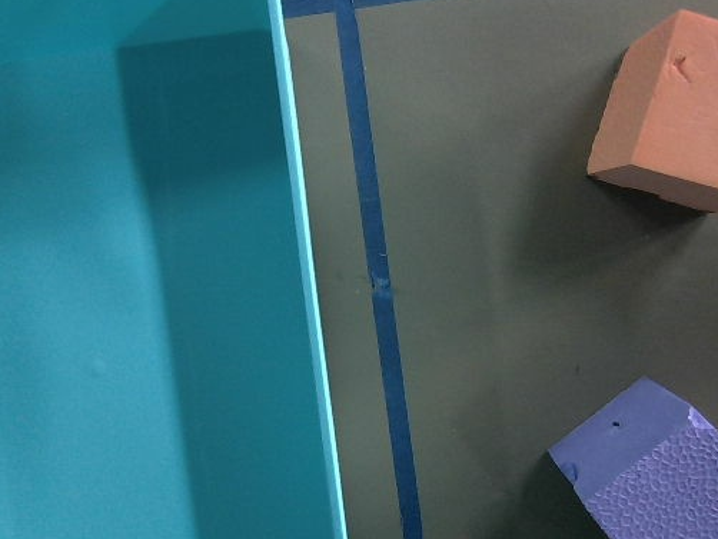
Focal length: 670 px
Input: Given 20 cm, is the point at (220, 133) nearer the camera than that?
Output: No
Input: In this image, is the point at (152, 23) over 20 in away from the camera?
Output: No
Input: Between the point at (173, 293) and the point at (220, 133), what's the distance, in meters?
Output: 0.080 m
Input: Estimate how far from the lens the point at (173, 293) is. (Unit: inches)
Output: 12.7 in
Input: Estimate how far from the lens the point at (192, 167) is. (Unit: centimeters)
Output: 31.6 cm
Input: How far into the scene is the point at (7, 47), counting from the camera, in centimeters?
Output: 29.7 cm
